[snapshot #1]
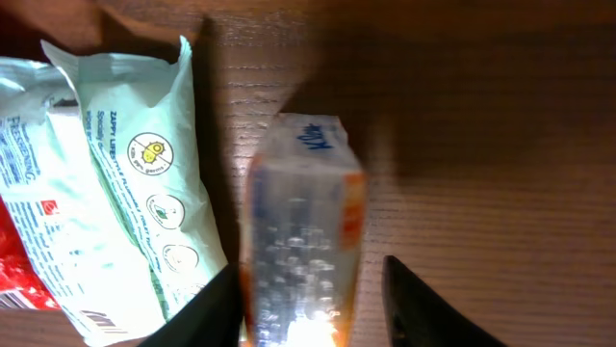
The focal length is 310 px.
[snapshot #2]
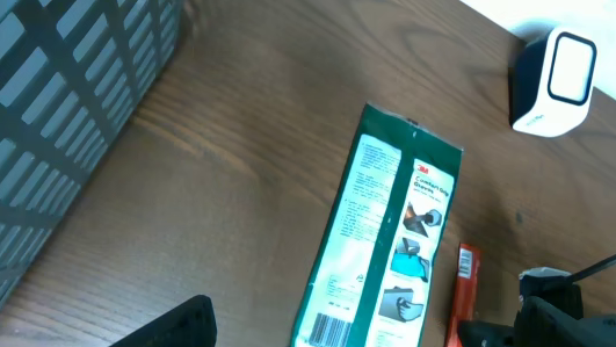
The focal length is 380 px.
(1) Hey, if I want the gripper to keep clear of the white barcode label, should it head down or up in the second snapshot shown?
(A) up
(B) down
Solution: (A)
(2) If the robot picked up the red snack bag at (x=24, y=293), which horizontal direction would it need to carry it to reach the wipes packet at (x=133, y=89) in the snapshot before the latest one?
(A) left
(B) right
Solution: (B)
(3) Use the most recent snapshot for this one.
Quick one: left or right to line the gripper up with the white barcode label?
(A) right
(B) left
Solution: (B)
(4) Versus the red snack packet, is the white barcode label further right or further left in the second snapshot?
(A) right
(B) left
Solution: (B)
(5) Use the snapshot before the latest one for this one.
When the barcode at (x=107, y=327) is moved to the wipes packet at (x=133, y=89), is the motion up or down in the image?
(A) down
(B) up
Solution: (B)
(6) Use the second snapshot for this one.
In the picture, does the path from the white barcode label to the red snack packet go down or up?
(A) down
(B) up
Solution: (B)
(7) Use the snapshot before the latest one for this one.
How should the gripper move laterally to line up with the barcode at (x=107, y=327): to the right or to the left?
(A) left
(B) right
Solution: (A)
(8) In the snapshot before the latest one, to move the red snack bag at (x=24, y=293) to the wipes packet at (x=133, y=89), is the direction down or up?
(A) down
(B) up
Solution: (B)
